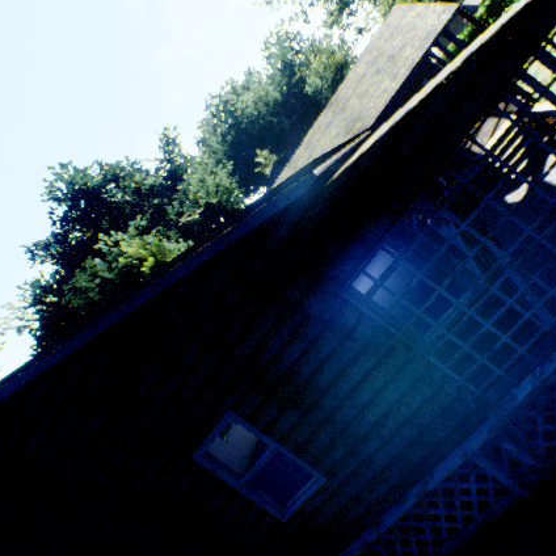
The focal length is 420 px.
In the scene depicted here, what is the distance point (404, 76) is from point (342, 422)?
422 inches

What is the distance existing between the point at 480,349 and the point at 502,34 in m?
3.69

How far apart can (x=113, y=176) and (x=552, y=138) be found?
44.1 meters

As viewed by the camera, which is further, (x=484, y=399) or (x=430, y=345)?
(x=430, y=345)

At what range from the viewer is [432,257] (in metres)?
4.92

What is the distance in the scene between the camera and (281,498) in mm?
10232

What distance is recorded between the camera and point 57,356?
552cm

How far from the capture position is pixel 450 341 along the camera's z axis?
17.3 ft

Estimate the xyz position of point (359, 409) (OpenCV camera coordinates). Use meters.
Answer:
(1.04, 1.61, 5.35)

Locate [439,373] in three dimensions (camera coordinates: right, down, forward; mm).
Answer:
(1934, 1113, 4942)

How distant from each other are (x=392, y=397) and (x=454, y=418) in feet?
2.53

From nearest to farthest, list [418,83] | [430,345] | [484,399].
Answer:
[484,399]
[430,345]
[418,83]

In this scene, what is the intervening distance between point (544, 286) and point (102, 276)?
42872 millimetres

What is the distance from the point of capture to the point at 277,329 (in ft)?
17.2

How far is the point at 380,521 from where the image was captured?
5.83 meters

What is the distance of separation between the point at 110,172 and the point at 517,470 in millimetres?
47886

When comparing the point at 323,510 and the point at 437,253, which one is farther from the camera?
the point at 323,510

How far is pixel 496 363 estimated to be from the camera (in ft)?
17.1

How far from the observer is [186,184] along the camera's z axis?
48.4 metres

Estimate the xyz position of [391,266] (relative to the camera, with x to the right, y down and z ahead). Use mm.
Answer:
(1422, -148, 5105)

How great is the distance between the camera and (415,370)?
16.2 feet

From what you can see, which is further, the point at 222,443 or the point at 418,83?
the point at 418,83

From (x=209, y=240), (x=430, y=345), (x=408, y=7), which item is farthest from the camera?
(x=408, y=7)
